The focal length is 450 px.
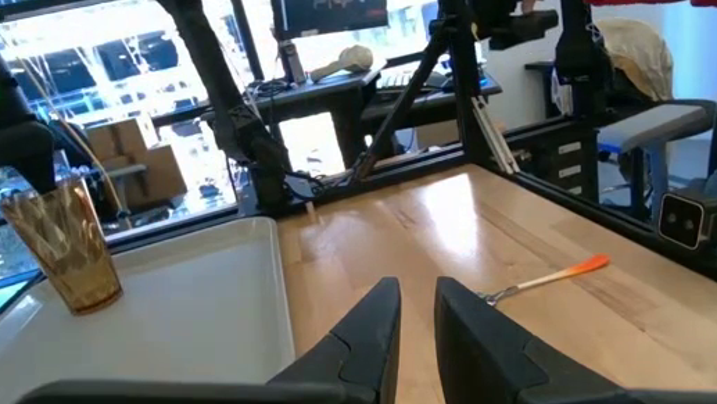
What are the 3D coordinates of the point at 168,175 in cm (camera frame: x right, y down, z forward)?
(-117.7, -16.2, 282.8)

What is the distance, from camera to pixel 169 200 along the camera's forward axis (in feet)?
9.396

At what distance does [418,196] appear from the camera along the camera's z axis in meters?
0.711

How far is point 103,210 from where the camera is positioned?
2460mm

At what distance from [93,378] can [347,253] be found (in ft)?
0.977

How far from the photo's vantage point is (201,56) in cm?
65.1

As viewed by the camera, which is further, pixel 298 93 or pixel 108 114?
pixel 108 114

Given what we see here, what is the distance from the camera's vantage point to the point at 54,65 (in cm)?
293.8

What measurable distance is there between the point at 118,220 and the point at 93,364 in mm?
2380

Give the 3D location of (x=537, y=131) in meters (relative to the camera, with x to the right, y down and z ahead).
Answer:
(0.335, -0.132, 0.831)

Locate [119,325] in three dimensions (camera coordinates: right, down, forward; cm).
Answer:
(-27.6, 14.3, 52.2)

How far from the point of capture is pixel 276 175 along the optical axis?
2.435 ft

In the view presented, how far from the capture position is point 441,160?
0.802m

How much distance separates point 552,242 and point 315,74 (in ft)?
3.302

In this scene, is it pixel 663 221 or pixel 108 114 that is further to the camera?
pixel 108 114

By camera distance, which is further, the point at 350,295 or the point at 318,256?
the point at 318,256

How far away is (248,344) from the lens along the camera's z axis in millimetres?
425

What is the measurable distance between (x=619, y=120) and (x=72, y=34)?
3237mm

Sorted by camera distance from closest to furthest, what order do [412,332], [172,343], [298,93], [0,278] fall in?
[412,332]
[172,343]
[298,93]
[0,278]

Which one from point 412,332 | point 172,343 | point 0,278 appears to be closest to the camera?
point 412,332

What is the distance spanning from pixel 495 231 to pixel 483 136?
284 mm

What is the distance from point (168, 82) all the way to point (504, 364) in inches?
135.73

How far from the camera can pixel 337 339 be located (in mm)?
72
